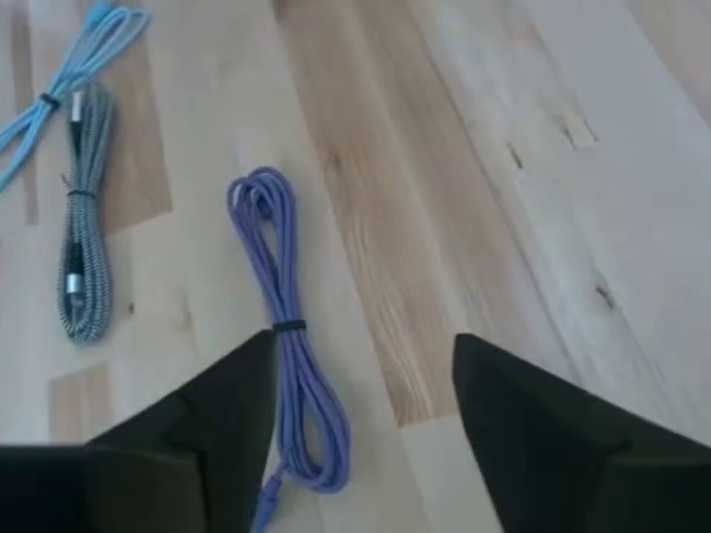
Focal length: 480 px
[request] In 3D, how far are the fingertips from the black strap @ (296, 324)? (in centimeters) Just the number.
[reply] 12.2
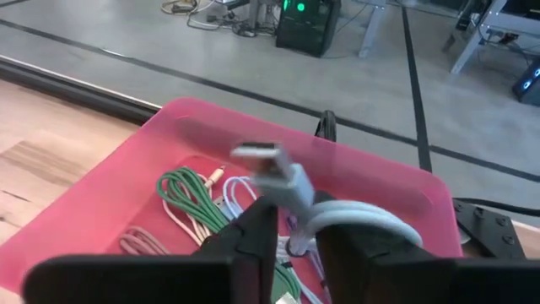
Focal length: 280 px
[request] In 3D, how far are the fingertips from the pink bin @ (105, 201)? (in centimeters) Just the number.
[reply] 16.7
